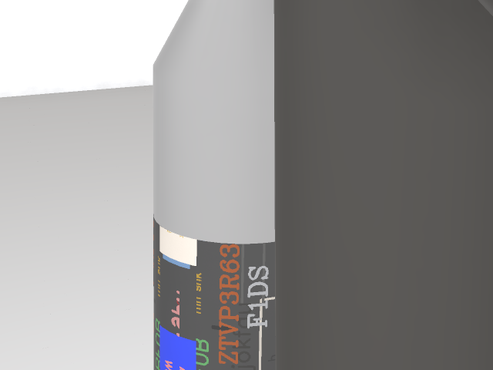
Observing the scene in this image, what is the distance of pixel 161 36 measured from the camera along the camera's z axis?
4430mm

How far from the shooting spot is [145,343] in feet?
9.149

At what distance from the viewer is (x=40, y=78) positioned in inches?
170.84

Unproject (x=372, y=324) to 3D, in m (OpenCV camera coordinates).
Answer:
(0.034, 0.038, 0.433)

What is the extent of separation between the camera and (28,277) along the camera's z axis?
10.093 feet

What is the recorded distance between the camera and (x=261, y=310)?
790mm

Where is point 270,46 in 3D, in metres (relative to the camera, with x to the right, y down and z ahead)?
(0.012, -0.066, 0.759)

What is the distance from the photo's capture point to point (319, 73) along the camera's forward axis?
1.419 ft

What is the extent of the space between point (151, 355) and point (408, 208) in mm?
2340

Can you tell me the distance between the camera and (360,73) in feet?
1.393

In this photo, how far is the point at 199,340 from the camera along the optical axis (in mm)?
798

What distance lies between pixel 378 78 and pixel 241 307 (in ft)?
1.234

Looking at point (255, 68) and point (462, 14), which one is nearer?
point (462, 14)

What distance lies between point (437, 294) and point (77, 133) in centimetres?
360.5

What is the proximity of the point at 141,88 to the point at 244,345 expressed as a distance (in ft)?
12.016

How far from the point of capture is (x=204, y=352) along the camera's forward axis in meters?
0.798

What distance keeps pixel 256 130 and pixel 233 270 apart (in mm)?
72

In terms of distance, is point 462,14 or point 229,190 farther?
point 229,190

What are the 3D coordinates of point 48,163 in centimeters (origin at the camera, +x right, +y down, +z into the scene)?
(-46.5, -5.2, 376.6)

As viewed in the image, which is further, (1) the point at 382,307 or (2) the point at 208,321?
(2) the point at 208,321

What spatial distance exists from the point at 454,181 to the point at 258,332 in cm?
37.7
